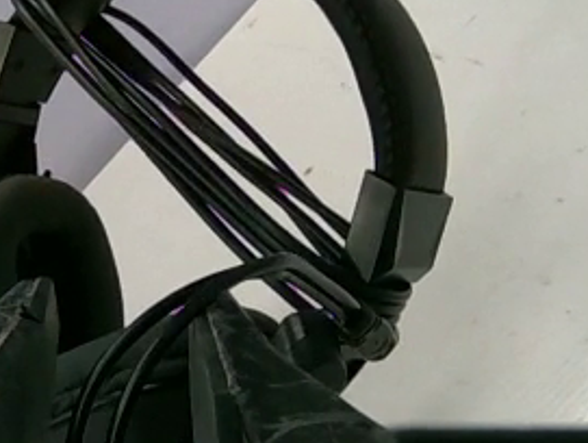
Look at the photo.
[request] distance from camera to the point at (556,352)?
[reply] That's 424 mm.
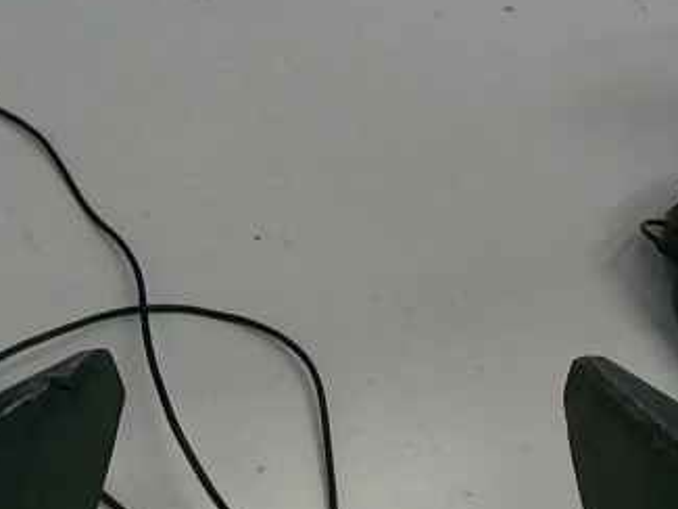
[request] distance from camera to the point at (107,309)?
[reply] That's 376 mm.
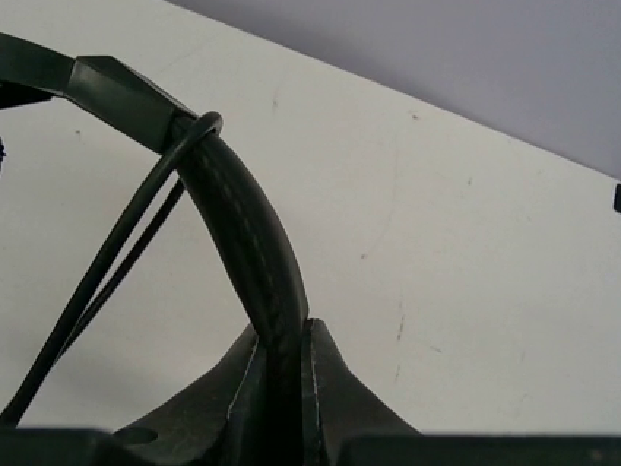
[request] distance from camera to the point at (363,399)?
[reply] That's 98 mm.
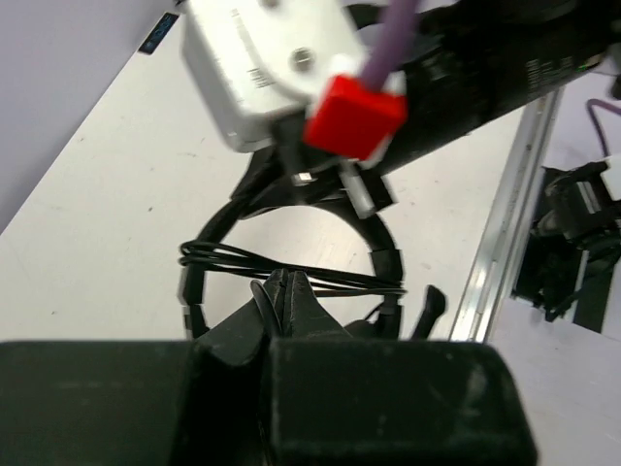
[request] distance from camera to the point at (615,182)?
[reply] That's 375 mm.
